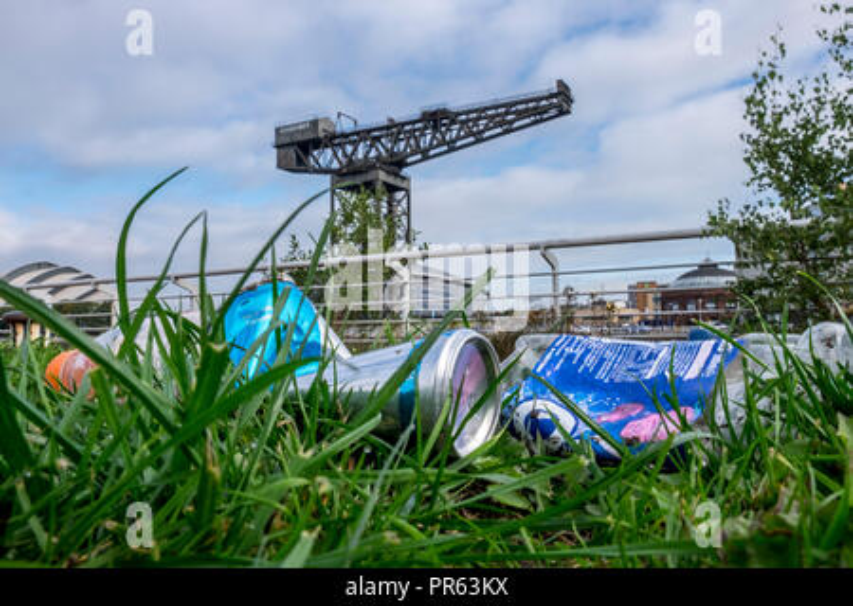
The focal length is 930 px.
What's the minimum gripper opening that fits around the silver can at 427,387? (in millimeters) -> About 51 mm.
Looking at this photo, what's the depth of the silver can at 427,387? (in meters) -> Looks like 0.464 m.
